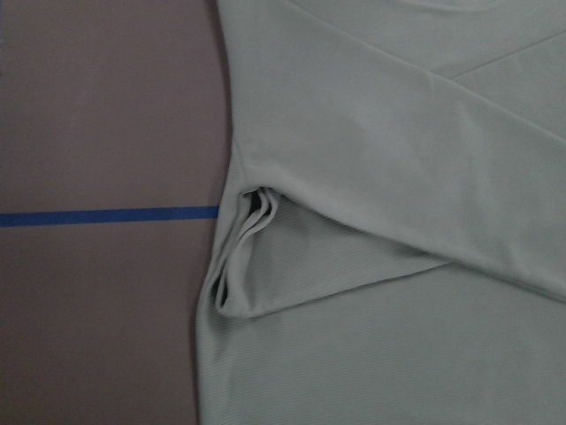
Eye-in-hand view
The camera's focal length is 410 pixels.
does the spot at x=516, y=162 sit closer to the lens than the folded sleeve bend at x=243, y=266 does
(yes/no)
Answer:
No.
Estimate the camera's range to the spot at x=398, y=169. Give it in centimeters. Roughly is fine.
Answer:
The spot at x=398, y=169 sits about 34 centimeters away.
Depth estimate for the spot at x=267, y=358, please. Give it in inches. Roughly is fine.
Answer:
Its depth is about 12 inches.
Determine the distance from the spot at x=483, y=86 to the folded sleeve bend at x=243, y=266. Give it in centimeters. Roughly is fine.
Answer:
Estimated: 27 centimeters.
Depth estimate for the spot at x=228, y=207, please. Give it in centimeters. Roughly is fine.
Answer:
I'd estimate 32 centimeters.
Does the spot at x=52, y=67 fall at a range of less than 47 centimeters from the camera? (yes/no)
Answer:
Yes.
